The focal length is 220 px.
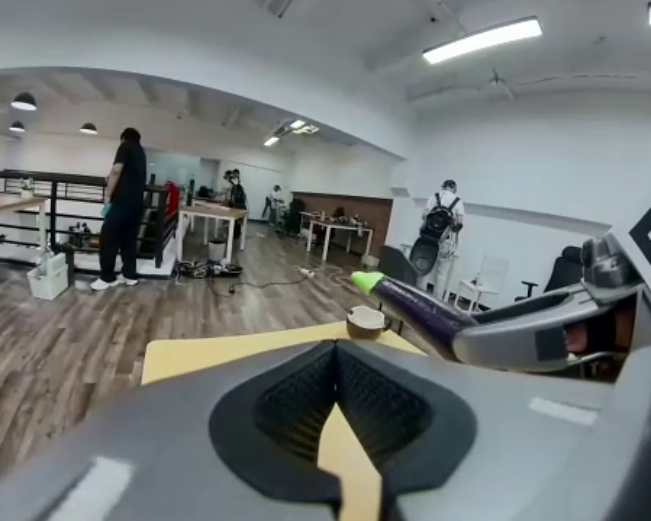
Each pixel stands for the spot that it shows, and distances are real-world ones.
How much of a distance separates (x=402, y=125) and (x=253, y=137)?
150.91 inches

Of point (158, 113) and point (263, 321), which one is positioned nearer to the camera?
point (263, 321)

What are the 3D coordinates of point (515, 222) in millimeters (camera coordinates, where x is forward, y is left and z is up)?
(2425, -2650, 464)

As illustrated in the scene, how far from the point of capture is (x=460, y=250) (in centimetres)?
315.4

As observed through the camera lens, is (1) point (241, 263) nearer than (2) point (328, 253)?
Yes

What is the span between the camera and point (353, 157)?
5218 millimetres

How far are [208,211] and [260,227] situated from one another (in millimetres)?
3243

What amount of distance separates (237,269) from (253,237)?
2779mm

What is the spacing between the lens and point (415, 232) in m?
3.776

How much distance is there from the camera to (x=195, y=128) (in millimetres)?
4363

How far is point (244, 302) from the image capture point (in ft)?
7.109

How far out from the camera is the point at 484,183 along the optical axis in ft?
8.682

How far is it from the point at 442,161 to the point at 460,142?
425 mm

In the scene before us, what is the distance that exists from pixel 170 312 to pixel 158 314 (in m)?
0.099

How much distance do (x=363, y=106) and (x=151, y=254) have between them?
11.729ft

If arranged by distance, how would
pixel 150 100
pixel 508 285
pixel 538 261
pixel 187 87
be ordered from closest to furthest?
1. pixel 187 87
2. pixel 538 261
3. pixel 508 285
4. pixel 150 100

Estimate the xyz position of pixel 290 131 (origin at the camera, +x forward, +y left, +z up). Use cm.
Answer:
(482.7, 89.2, 317.4)

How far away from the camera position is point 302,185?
6.012 m

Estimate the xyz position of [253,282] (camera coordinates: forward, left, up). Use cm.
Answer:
(269.5, 90.6, -28.1)

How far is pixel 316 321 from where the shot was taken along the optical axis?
6.876 ft

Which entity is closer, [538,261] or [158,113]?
[538,261]

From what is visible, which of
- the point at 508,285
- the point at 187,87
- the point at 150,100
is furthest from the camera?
the point at 150,100

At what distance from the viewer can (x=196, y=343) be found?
1.369 feet
